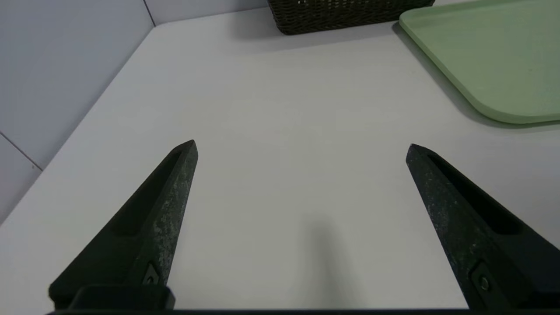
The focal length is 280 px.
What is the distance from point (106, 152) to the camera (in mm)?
291

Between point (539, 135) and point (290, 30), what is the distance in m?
0.333

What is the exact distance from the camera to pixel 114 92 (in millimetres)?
385

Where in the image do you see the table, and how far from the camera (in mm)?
(280, 131), 277 mm

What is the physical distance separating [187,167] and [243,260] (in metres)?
0.102

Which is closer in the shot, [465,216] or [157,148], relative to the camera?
[465,216]

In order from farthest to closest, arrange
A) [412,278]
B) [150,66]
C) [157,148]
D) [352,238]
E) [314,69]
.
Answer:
[150,66] > [314,69] > [157,148] > [352,238] > [412,278]

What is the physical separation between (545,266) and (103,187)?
0.962ft

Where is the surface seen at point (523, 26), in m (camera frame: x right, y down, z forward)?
(0.311, -0.170, 0.357)

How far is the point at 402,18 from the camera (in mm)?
405

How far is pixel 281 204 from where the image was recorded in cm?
21.5

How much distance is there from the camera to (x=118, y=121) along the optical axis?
0.331 m

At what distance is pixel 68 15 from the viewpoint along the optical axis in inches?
13.76

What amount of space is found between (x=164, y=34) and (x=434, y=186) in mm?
561

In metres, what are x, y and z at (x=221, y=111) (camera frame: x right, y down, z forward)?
(-0.065, -0.054, 0.316)

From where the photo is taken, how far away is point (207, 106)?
327mm

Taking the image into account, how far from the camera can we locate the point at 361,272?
17.1cm
